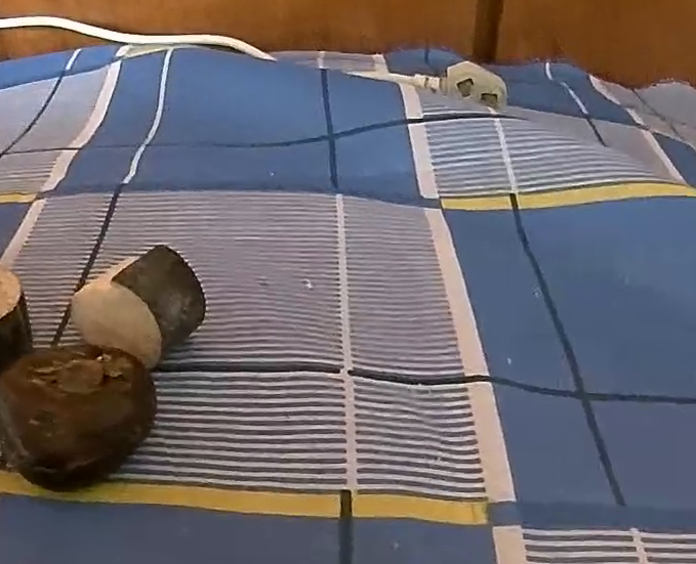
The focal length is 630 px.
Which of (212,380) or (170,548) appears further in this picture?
(212,380)

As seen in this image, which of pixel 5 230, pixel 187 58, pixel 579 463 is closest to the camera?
pixel 579 463

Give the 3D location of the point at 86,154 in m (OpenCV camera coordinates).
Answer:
(-0.128, -0.070, 0.297)

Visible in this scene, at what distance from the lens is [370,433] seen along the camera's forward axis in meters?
0.169

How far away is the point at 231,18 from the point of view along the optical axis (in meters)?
0.444

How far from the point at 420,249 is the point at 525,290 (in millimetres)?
43

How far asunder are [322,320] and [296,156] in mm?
122

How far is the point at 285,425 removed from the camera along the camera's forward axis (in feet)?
0.553

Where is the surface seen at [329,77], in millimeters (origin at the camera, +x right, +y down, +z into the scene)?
(-6, -109, 321)

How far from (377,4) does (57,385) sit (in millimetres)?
395

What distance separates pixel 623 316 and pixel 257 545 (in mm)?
163

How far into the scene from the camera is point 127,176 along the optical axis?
0.914 feet

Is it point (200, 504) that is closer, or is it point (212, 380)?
point (200, 504)

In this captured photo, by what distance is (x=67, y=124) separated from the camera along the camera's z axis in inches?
12.88

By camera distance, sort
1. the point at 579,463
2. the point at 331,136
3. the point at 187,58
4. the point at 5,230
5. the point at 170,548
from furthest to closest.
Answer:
the point at 187,58, the point at 331,136, the point at 5,230, the point at 579,463, the point at 170,548

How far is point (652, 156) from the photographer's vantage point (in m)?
0.356

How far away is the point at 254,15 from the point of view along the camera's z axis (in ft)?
1.460

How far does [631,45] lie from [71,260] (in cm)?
45.4

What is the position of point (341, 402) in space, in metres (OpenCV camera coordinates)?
(-0.002, 0.034, 0.177)

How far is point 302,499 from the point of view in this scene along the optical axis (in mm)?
150

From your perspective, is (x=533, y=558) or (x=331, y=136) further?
(x=331, y=136)

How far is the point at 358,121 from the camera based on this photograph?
0.303 metres

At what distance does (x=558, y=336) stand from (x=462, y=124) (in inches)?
4.78
